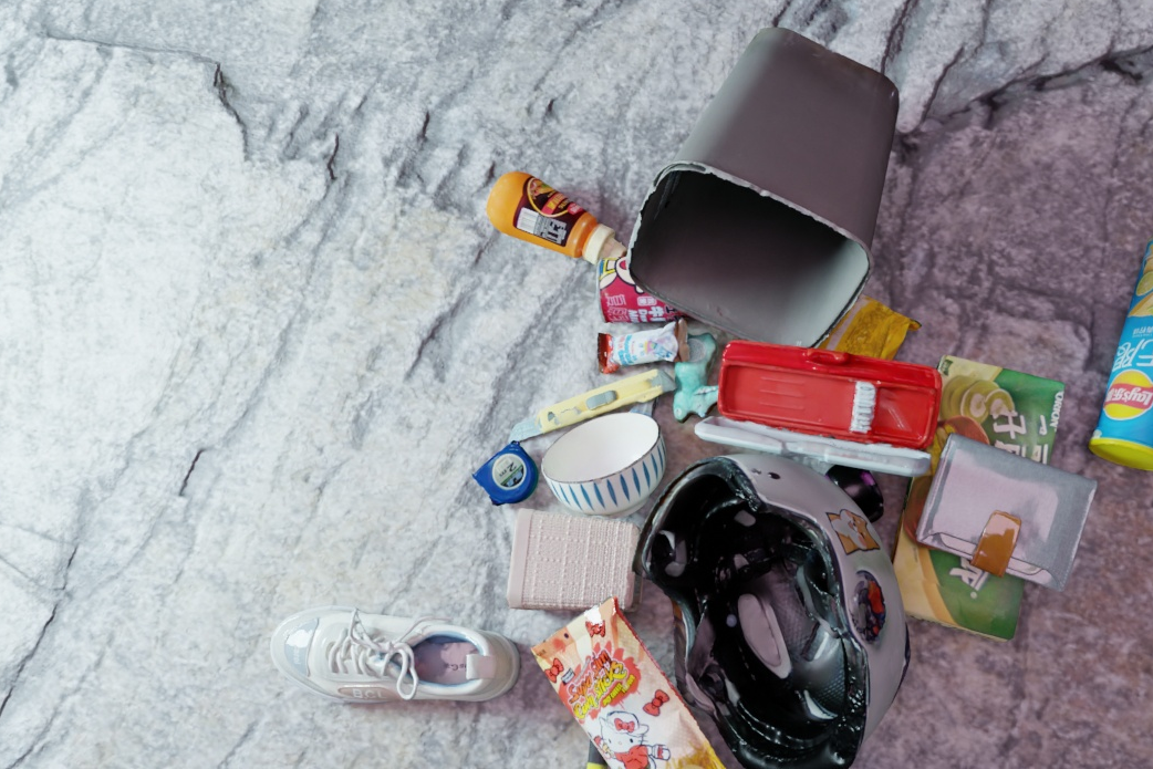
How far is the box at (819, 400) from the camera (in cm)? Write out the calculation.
Opposite edges: (718, 389), (936, 425)
Physical size ≈ 19.2 cm
Size in the image = sqrt((936 - 718)^2 + (425 - 389)^2) = 221 px
Focal length ≈ 1020 px
Distance from the camera = focal length * physical size / size in the image = 1020 * 19.2 / 221 = 88.6 cm
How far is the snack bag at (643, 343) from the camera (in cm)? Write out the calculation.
Opposite edges: (597, 353), (688, 336)
Physical size ≈ 9.1 cm
Size in the image = sqrt((688 - 597)^2 + (353 - 336)^2) = 93 px
Distance from the camera = focal length * physical size / size in the image = 1020 * 9.1 / 93 = 99.8 cm
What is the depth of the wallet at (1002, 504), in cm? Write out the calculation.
Opposite edges: (930, 488), (1080, 539)
Physical size ≈ 13.5 cm
Size in the image = sqrt((1080 - 930)^2 + (539 - 488)^2) = 158 px
Distance from the camera = focal length * physical size / size in the image = 1020 * 13.5 / 158 = 87.2 cm
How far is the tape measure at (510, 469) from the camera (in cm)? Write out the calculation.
Opposite edges: (487, 494), (533, 459)
Physical size ≈ 5.6 cm
Size in the image = sqrt((533 - 487)^2 + (494 - 459)^2) = 58 px
Distance from the camera = focal length * physical size / size in the image = 1020 * 5.6 / 58 = 98.5 cm
